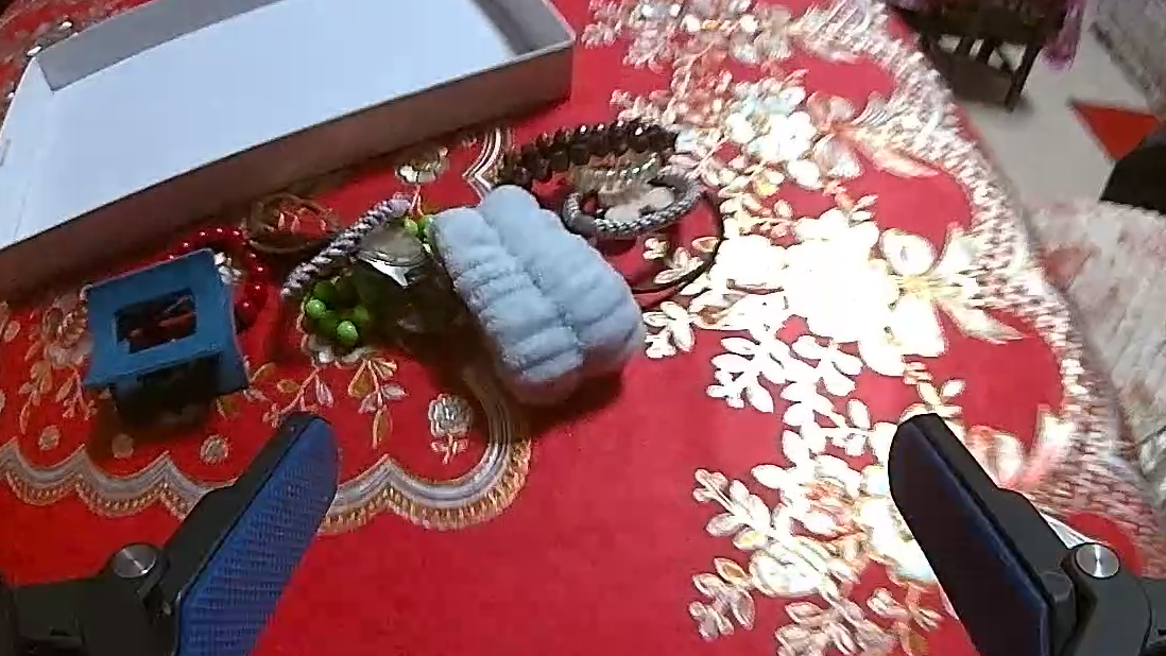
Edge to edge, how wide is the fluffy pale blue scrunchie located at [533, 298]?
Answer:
1.9 in.
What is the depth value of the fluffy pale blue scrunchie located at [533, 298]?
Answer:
8.5 in.
